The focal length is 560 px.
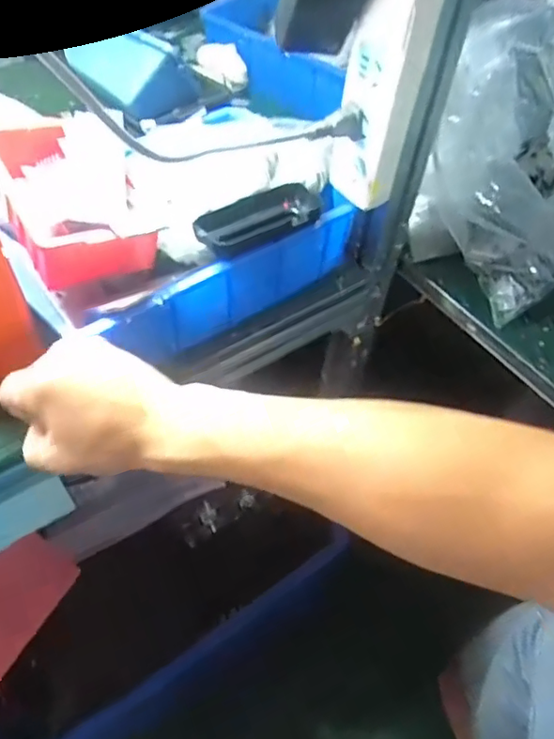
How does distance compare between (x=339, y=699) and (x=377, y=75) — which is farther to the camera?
(x=339, y=699)

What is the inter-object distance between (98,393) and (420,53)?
0.320m

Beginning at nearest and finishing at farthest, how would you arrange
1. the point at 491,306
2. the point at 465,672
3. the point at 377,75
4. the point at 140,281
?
the point at 377,75 < the point at 140,281 < the point at 491,306 < the point at 465,672

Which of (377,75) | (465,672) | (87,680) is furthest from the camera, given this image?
(465,672)

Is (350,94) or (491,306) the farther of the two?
(491,306)

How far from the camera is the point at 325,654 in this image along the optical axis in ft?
3.202

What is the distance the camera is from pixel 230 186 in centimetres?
50.3

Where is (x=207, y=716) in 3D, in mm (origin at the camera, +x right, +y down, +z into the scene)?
(-121, 610, 983)

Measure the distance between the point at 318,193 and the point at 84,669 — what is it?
73.2cm

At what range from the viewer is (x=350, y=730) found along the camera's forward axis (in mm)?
937

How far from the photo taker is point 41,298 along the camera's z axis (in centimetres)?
42.4

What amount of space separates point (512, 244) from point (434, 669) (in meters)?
0.727

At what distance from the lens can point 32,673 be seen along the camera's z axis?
0.757 m

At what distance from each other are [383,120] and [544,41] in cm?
24.5

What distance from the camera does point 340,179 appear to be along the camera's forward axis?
1.643 feet

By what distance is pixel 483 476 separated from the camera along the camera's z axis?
0.253 meters

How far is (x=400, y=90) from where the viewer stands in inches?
16.14

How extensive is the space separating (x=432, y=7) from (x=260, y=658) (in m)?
0.985

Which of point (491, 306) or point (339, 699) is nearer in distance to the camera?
point (491, 306)

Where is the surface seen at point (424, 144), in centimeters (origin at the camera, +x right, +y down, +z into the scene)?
(12.7, -19.4, 48.4)

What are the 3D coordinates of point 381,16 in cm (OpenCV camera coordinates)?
(7.2, -24.3, 38.6)

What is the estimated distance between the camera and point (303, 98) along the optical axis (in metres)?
0.720

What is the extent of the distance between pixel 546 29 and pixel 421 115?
0.206m
